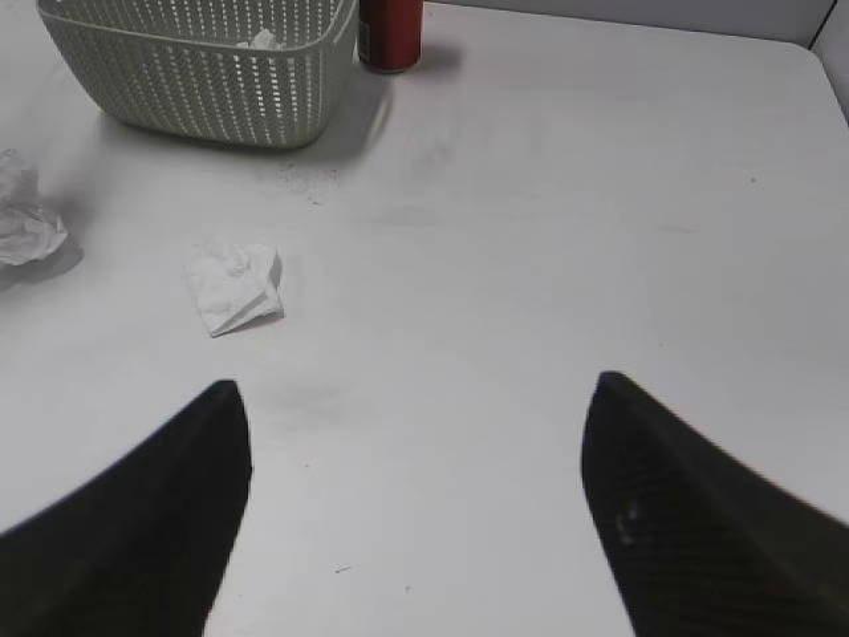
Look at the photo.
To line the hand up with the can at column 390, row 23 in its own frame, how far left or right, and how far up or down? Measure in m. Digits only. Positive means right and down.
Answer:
-0.014, -0.056
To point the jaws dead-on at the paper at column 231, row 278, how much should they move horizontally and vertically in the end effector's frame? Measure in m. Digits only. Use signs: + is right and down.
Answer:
-0.112, 0.084
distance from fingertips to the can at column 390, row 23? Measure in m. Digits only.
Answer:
0.431
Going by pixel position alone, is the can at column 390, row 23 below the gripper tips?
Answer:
no
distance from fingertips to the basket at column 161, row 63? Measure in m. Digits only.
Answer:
0.380
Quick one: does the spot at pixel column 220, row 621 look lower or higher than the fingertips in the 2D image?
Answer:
lower
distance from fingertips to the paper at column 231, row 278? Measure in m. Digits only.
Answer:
0.307
